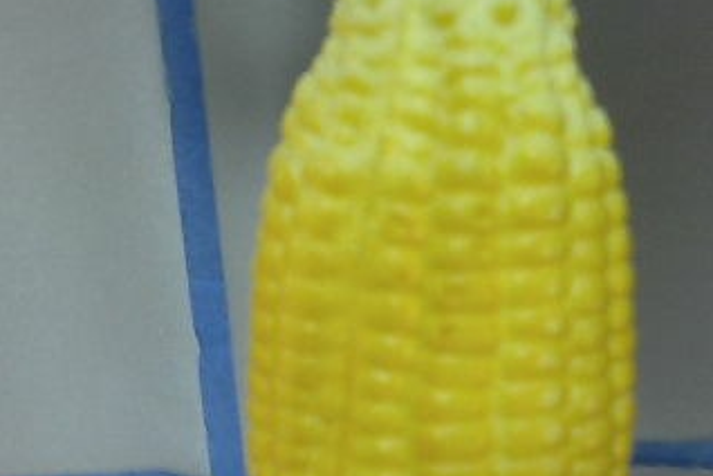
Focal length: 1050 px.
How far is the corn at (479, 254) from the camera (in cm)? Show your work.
Physical size ≈ 4.3 cm
Edges: (258, 254), (628, 254)
Size in pixels = 628 - 258 = 370 px
Depth = focal length · physical size / size in pixels = 1050 · 4.3 / 370 = 12.2 cm
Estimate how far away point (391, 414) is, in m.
0.11
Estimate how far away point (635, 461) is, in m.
0.28
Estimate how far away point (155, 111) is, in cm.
25.4
